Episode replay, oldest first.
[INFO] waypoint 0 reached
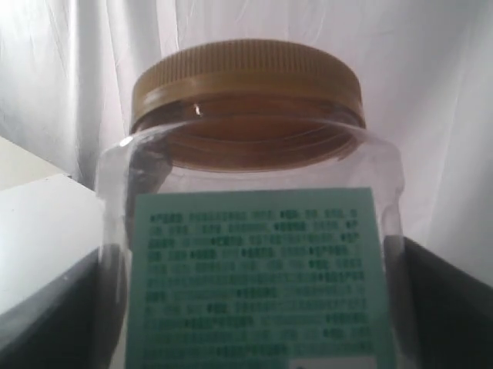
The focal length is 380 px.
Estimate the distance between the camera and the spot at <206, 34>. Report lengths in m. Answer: about 0.713 m
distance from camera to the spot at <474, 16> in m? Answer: about 0.440 m
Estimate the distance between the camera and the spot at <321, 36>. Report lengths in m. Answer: about 0.566 m
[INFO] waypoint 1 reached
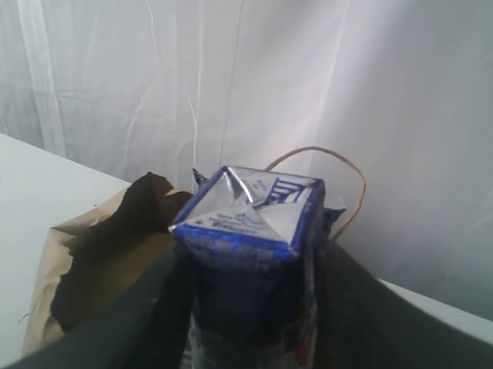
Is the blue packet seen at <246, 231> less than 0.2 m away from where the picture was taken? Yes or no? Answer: yes
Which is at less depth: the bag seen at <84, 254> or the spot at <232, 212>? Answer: the spot at <232, 212>
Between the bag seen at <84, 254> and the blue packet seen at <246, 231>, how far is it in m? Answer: about 0.151 m
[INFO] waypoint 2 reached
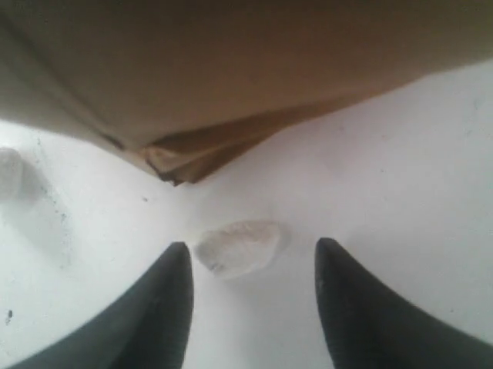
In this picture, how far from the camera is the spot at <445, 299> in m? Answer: about 0.136 m
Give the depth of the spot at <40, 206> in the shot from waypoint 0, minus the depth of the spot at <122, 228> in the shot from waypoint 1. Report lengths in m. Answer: 0.670 m
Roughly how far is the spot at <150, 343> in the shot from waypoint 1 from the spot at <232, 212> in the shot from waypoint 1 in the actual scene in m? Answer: about 0.043 m
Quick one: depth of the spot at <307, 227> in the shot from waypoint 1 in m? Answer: about 0.105 m
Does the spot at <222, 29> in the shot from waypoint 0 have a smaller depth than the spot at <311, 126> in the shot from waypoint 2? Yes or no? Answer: no
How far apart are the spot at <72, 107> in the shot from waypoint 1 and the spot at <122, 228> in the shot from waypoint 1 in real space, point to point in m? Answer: about 0.579 m
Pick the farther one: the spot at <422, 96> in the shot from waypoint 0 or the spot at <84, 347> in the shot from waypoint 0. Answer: the spot at <422, 96> in the shot from waypoint 0
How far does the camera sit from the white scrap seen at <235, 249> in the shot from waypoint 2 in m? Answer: about 0.138 m
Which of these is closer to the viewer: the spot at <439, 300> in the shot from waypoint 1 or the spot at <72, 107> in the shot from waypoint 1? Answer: the spot at <439, 300> in the shot from waypoint 1
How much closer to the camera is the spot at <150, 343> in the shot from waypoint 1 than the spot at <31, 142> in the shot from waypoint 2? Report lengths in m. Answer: 0.063 m
